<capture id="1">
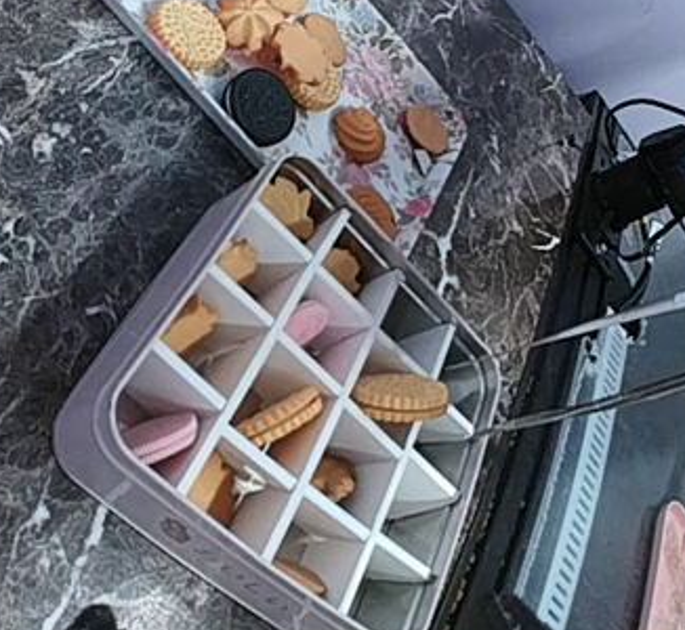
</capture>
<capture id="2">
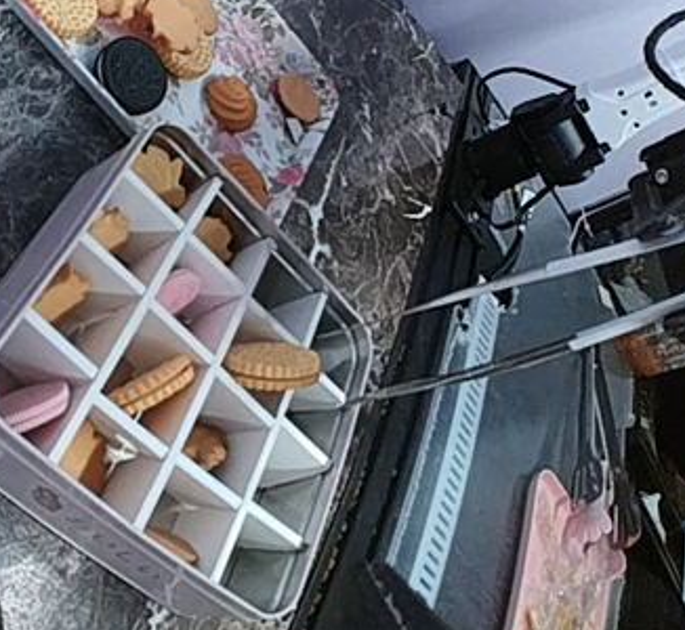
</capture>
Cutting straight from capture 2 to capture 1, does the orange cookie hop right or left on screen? right
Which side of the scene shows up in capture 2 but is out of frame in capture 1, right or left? right
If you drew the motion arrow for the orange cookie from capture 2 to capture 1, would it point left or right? right
